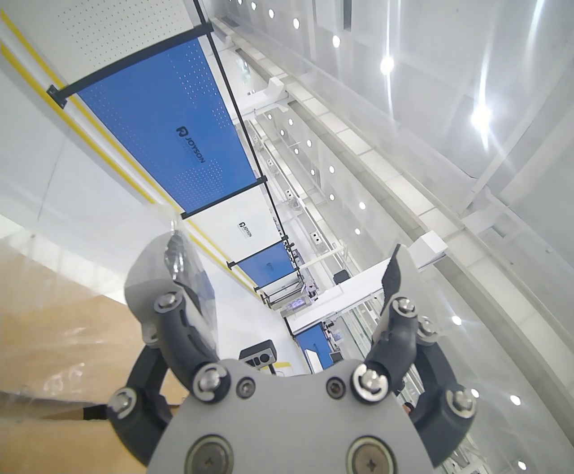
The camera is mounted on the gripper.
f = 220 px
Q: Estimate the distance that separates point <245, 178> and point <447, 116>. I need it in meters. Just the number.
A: 6.18
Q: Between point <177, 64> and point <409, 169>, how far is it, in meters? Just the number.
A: 7.44
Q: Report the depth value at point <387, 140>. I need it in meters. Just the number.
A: 7.31
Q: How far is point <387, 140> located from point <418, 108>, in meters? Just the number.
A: 1.36
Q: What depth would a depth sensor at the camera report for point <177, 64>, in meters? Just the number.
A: 1.47
